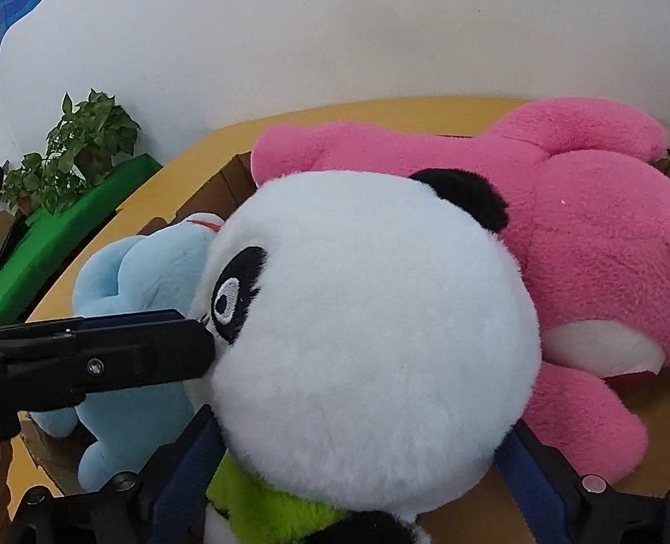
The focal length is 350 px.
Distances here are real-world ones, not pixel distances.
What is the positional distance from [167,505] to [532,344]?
0.111 m

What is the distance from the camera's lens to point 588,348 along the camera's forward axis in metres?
0.134

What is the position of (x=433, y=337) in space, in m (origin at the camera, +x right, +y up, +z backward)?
(0.024, -0.016, -0.084)

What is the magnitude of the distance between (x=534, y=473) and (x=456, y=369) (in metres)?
0.037

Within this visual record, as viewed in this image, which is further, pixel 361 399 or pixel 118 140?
pixel 118 140

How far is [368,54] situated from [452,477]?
2.491 feet

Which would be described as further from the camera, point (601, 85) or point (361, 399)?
point (601, 85)

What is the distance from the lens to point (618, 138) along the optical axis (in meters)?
0.155

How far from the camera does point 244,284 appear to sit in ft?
0.349

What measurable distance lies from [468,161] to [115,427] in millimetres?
251

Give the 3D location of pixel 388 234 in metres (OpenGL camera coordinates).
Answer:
(0.014, 0.010, -0.094)

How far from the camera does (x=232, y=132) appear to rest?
0.819 m

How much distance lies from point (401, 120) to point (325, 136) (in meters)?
0.366

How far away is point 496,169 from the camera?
17.5 cm

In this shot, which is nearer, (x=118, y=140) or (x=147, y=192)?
(x=147, y=192)

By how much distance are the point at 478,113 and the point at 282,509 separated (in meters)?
0.634

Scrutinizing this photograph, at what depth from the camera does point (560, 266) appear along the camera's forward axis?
0.470ft

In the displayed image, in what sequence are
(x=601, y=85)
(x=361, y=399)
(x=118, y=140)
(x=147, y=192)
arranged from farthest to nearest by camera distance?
1. (x=118, y=140)
2. (x=147, y=192)
3. (x=601, y=85)
4. (x=361, y=399)

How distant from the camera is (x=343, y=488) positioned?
8.4cm

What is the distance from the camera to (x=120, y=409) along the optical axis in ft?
0.517

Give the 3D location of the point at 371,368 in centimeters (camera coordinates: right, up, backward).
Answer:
(0.9, -2.4, -8.4)

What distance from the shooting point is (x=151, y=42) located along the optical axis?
0.746m

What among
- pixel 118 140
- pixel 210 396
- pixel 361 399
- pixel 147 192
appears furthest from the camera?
pixel 118 140
